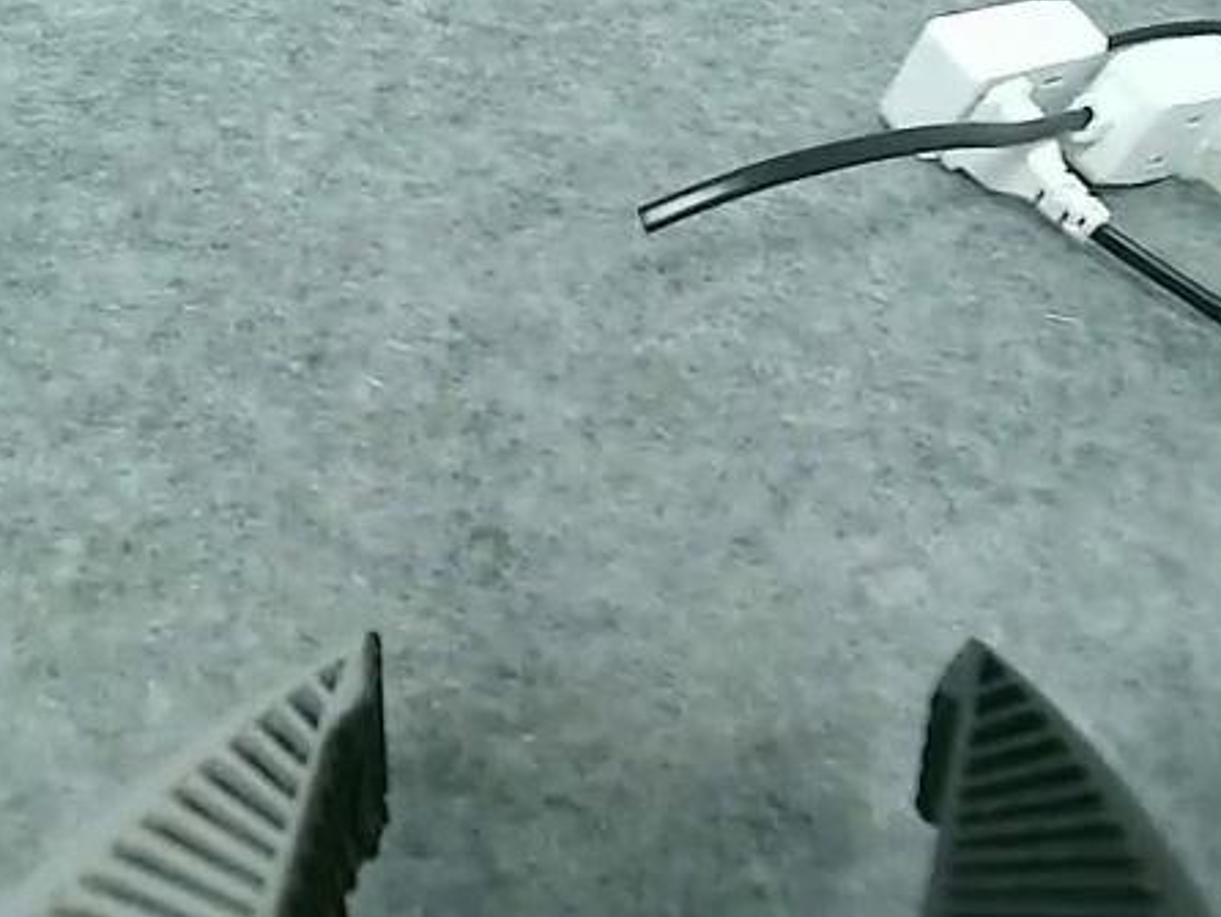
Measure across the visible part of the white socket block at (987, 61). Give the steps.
Actual span ≈ 4.9 cm
Edge pixels: (900, 70), (1105, 51)
Span in pixels = √((1105 - 900)² + (70 - 51)²) = 206 px
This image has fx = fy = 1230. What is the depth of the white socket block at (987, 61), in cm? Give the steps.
Depth = focal length · actual span / span in pixels = 1230 · 4.9 / 206 = 29.3 cm
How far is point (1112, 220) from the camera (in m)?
0.306
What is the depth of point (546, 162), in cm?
28.5
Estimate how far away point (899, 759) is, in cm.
19.9
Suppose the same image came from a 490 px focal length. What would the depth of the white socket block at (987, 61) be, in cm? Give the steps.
Depth = focal length · actual span / span in pixels = 490 · 4.9 / 206 = 11.7 cm
